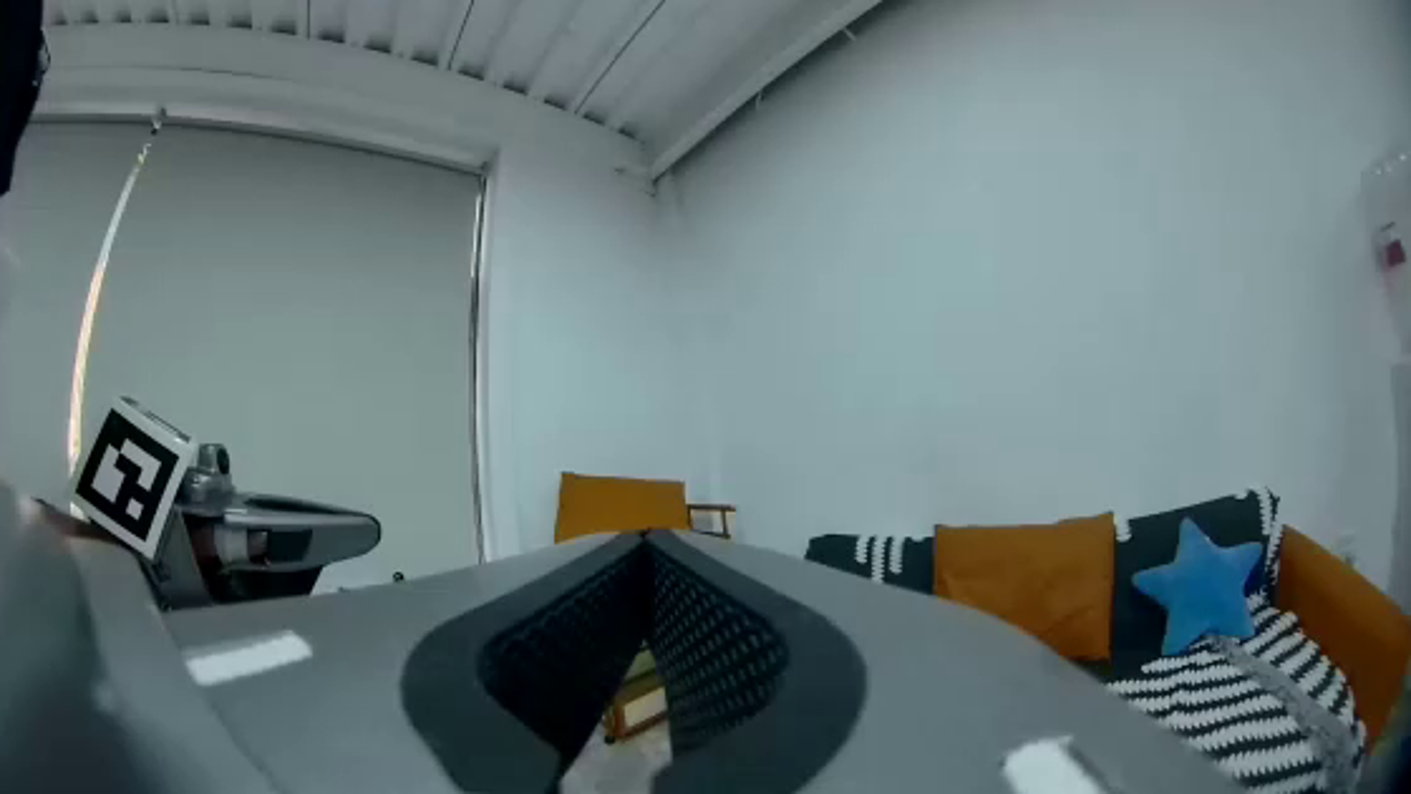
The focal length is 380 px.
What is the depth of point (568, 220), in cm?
185.5
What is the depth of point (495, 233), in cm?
159.5
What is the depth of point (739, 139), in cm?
188.9
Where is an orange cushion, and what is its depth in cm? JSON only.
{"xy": [595, 502], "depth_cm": 146.4}
